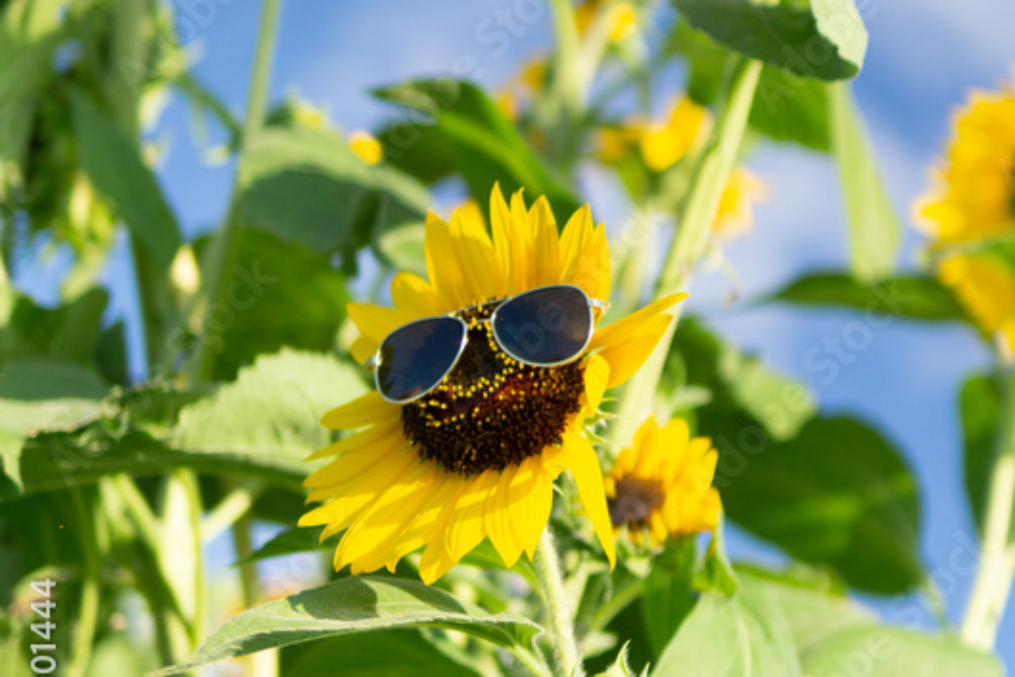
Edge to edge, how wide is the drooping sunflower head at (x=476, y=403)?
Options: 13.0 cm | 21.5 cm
21.5 cm
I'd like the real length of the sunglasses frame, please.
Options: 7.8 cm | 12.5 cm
12.5 cm
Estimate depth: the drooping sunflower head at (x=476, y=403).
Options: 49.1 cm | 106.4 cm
106.4 cm
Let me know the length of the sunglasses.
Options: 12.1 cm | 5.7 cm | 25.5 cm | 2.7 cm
12.1 cm
